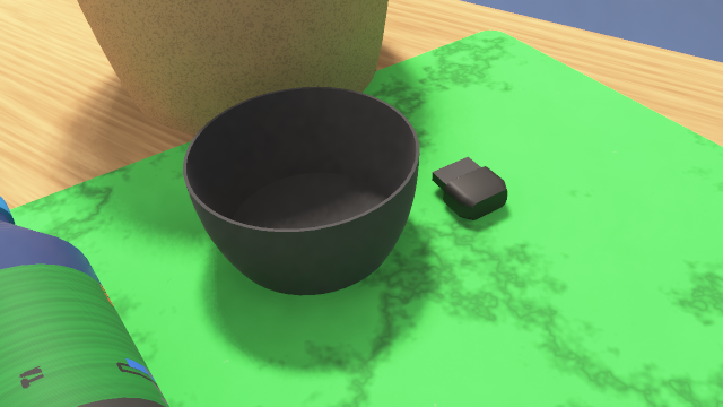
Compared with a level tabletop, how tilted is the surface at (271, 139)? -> ~79°.
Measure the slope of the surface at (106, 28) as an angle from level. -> ~84°.
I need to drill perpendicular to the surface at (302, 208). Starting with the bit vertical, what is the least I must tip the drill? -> ~0°.
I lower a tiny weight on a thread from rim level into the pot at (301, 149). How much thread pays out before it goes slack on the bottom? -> ~1.9 inches.
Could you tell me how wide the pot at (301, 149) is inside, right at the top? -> ~4.0 inches.
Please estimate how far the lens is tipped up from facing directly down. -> ~48°.
